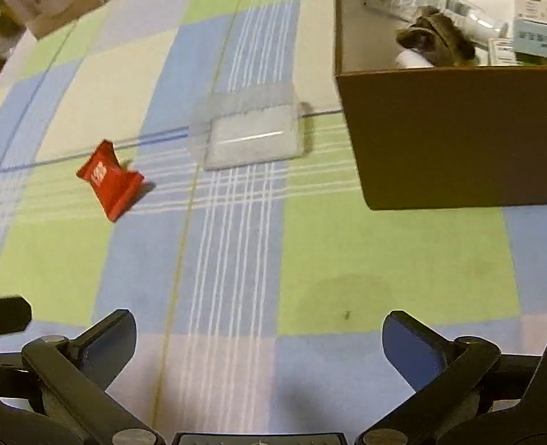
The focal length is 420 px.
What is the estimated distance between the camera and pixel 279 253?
28.2cm

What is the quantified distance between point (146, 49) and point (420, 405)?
0.48 metres

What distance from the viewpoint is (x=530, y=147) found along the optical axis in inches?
7.61

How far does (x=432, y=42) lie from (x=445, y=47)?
1.0 cm

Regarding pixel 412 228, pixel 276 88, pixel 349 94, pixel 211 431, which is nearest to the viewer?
pixel 349 94

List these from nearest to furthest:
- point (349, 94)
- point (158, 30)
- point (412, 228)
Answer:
point (349, 94)
point (412, 228)
point (158, 30)

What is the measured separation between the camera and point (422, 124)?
196 millimetres

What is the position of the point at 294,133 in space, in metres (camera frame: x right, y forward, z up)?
(0.017, 0.328, 0.068)

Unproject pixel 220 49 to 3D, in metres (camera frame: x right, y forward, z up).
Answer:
(-0.053, 0.411, 0.176)

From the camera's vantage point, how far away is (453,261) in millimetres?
243

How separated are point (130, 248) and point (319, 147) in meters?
0.16

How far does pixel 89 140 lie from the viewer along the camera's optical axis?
405 mm

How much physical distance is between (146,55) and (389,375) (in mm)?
410

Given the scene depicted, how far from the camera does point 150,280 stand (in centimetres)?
30.2

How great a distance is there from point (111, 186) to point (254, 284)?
0.15 metres

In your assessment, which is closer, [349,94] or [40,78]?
[349,94]

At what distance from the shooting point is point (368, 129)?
0.21 m

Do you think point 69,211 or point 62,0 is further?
point 62,0

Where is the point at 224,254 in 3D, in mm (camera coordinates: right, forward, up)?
(-33, 294, -22)

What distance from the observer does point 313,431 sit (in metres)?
0.22

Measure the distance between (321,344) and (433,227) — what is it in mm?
101

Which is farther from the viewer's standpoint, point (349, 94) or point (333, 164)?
point (333, 164)

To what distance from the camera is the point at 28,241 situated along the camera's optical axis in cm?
36.3
